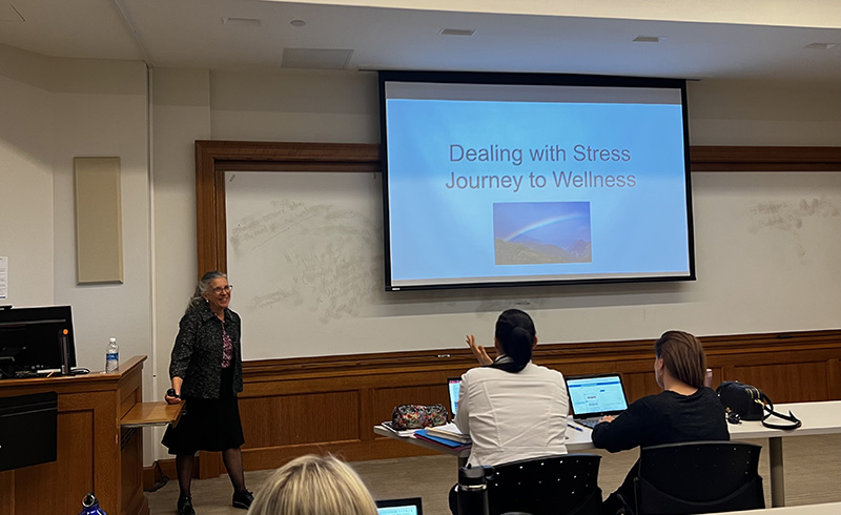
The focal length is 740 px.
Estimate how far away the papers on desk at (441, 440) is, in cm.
325.6
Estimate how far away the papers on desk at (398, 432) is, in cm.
345.2
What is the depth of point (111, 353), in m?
3.982
